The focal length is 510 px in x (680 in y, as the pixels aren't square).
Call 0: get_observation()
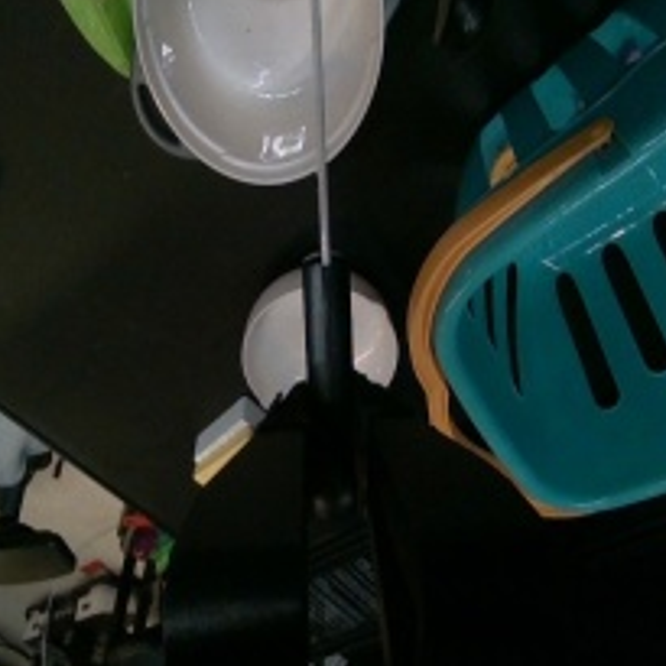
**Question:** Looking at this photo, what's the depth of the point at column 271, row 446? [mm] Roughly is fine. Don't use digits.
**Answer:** One hundred four millimetres

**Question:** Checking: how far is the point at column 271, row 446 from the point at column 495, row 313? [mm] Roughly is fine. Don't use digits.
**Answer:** Two hundred fifty-four millimetres

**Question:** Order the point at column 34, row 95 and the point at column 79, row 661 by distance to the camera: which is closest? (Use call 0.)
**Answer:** The point at column 34, row 95

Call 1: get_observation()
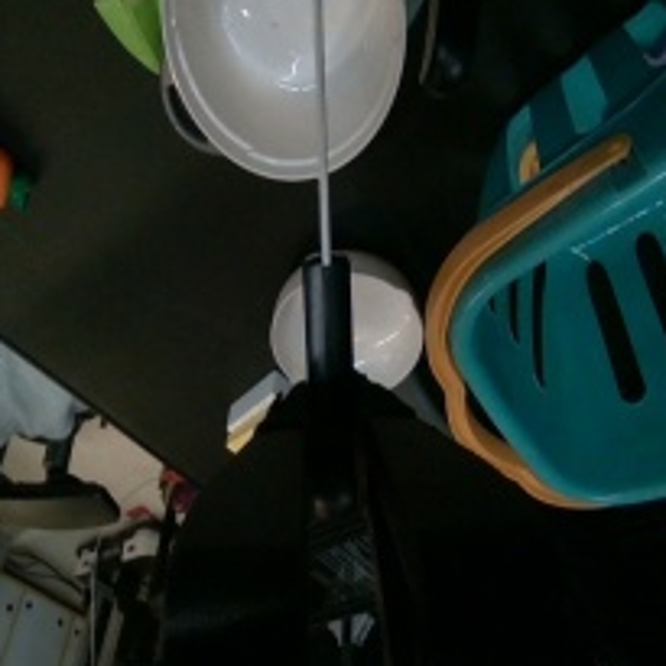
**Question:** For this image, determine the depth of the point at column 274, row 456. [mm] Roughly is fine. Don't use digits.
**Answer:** One hundred millimetres

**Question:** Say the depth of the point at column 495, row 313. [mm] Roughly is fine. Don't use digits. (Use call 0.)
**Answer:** Three hundred twenty-nine millimetres

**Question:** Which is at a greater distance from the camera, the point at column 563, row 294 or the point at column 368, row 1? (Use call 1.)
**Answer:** The point at column 563, row 294

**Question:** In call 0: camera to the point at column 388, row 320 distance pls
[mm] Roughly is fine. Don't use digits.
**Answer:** Three hundred sixty-one millimetres

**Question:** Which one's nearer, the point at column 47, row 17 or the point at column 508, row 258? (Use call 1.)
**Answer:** The point at column 508, row 258

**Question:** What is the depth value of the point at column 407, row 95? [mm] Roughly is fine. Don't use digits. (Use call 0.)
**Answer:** Three hundred seven millimetres

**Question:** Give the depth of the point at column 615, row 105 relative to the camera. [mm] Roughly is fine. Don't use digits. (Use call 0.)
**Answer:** One hundred ninety-nine millimetres

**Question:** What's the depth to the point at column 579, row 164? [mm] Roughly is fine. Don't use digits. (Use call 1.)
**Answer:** Two hundred millimetres

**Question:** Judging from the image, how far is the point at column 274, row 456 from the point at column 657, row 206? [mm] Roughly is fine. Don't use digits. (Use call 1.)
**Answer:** Three hundred thirty-eight millimetres

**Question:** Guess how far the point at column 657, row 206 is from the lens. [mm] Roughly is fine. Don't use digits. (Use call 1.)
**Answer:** Three hundred forty-one millimetres

